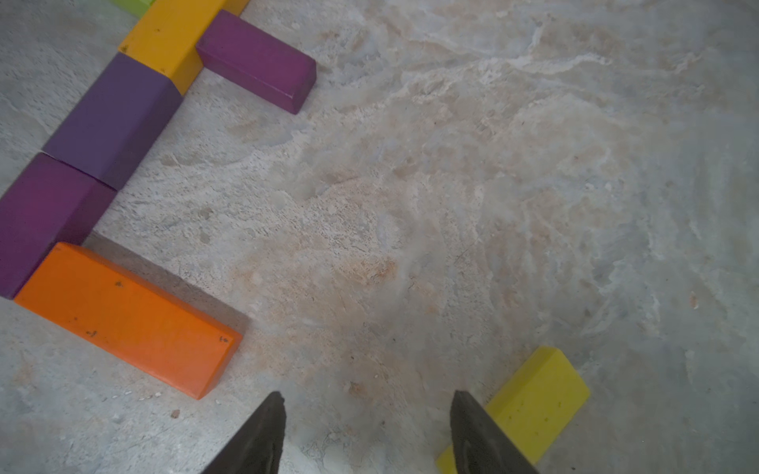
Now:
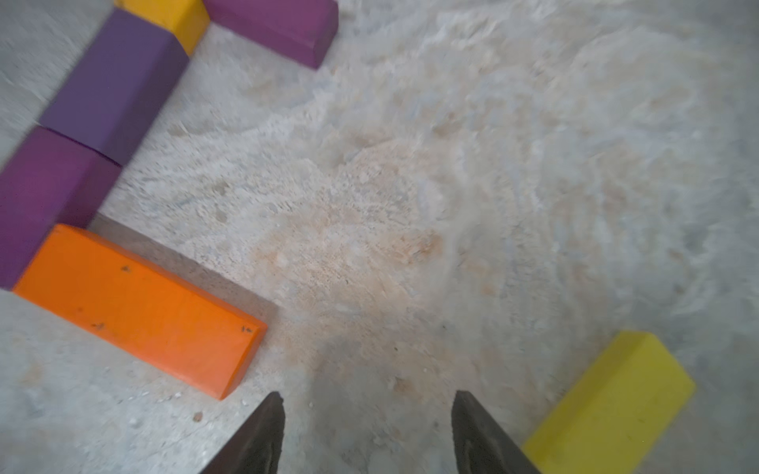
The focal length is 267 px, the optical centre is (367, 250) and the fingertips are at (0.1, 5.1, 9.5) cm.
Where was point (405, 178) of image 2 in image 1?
[367, 212]
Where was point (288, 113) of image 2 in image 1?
[269, 150]
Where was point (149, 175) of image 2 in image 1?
[141, 199]
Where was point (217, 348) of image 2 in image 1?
[197, 354]
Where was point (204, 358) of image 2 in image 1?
[185, 363]
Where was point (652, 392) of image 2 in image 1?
[556, 397]
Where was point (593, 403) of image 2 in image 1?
[509, 405]
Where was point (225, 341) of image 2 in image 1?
[205, 348]
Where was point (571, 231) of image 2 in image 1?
[503, 262]
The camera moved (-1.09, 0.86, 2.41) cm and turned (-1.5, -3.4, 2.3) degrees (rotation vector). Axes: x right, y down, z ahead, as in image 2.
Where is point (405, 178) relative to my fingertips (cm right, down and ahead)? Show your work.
Same point in image 1: (367, 212)
Lens distortion: small
Corrected for the turn = (367, 212) rotated by (1.5, 3.4, -2.3) degrees = (381, 204)
Parallax in y = 204 − 178 = 26 px
Pixels from centre = 204 − 250 = -46 px
Depth = (focal length × move down − pixels from centre × move ahead) / parallax = (267 × 0.86 − (-46) × 2.41) / 26 = (229.62 − (-110.86)) / 26 = 340.48 / 26 = 13.1 cm
Right of the camera ≈ 1.9 cm
Down from the camera ≈ -3.3 cm
Offset = (right, down, depth) − fingertips = (1.9, -3.3, 13.1) − (0.1, 5.1, 9.5) = (1.8, -8.4, 3.6) cm
Is that point where the fingertips would close? no
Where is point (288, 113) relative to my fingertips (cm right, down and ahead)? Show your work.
Same point in image 1: (269, 150)
Lens distortion: small
Corrected for the turn = (269, 150) rotated by (1.5, 3.4, -2.3) degrees = (282, 148)
Parallax in y = 148 − 113 = 35 px
Pixels from centre = 148 − 250 = -102 px
Depth = (focal length × move down − pixels from centre × move ahead) / parallax = (267 × 0.86 − (-102) × 2.41) / 35 = (229.62 − (-245.82)) / 35 = 475.44 / 35 = 13.6 cm
Right of the camera ≈ -4.1 cm
Down from the camera ≈ -6.6 cm
Offset = (right, down, depth) − fingertips = (-4.1, -6.6, 13.6) − (0.1, 5.1, 9.5) = (-4.2, -11.7, 4.1) cm
Is that point where the fingertips would close? no
